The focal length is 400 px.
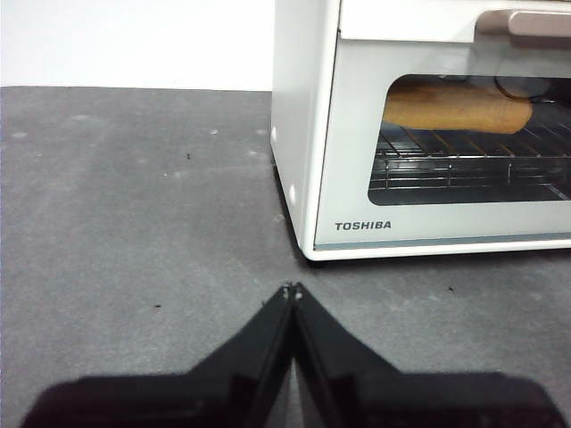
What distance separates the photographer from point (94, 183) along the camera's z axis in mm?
407

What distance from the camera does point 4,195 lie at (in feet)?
1.240

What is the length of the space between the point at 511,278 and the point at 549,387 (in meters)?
0.100

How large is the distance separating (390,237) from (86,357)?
21.0cm

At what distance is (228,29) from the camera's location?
0.649 metres

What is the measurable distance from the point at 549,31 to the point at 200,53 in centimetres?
56.6

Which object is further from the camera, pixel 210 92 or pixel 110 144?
pixel 210 92

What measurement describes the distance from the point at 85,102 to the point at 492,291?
0.589 meters

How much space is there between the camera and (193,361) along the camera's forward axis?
24.1cm

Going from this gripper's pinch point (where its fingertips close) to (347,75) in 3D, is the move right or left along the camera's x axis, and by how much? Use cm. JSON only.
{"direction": "right", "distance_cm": 3.0}

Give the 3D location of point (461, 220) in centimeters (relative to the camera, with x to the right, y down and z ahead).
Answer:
(12.3, 0.4, 29.5)

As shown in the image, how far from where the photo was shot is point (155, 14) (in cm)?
62.5

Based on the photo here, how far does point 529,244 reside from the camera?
31.5cm

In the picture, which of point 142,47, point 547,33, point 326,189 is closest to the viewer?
point 547,33

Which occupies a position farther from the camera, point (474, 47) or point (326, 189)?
point (326, 189)

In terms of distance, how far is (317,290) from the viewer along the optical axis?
0.298 m

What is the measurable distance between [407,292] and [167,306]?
0.172 meters

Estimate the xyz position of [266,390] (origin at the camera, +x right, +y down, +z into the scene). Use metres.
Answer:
(-0.005, 0.035, 0.080)

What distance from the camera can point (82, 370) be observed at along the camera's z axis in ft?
0.758

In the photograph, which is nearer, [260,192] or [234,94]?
[260,192]

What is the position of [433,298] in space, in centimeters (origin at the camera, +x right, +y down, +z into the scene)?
(10.4, 6.2, 29.9)

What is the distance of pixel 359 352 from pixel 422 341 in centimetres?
20.1

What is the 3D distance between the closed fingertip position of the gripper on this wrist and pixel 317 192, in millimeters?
149

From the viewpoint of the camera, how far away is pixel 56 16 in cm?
61.0

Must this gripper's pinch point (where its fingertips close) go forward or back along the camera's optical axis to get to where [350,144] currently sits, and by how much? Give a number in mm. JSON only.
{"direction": "forward", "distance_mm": 126}

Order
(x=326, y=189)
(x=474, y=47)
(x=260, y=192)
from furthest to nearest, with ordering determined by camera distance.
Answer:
(x=260, y=192), (x=326, y=189), (x=474, y=47)

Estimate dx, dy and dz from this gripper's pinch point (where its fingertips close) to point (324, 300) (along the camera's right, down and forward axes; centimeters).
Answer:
(2.2, 3.2, 16.7)
